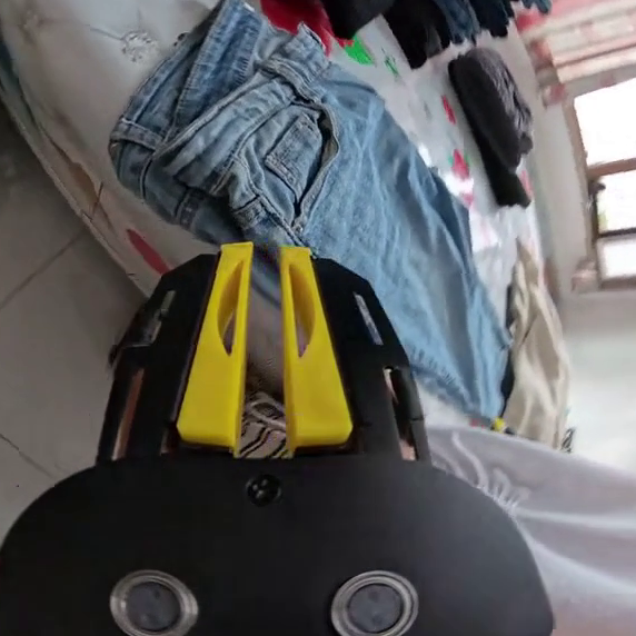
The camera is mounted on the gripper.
**Relative to point (137, 509), how far back does point (85, 307) sit?
(A) 66 centimeters
(B) 138 centimeters**
A

**How much distance separates the camera from point (78, 299)?
(A) 37 centimeters
(B) 69 centimeters**
B

**How far does the camera sit from point (143, 11)?
(A) 20 centimeters
(B) 13 centimeters**
B

